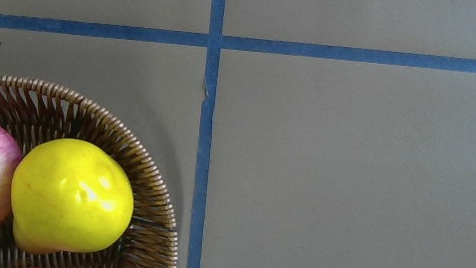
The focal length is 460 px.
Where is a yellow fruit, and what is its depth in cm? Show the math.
Position in the image: (71, 192)
Endpoints: (11, 196), (131, 194)
Size in pixels = √((131 − 11)² + (196 − 194)²) = 120 px
Real size ≈ 7.1 cm
Depth = focal length × real size ÷ size in pixels = 460 × 7.1 ÷ 120 = 27.2 cm
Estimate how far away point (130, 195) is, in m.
0.303
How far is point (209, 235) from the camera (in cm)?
35.4
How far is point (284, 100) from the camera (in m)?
0.351
